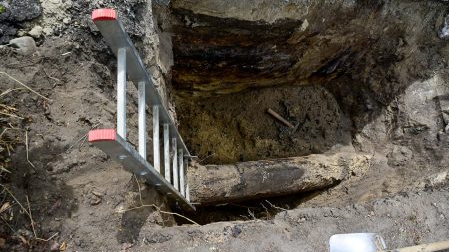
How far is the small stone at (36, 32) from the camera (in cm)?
200.2
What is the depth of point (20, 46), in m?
1.97
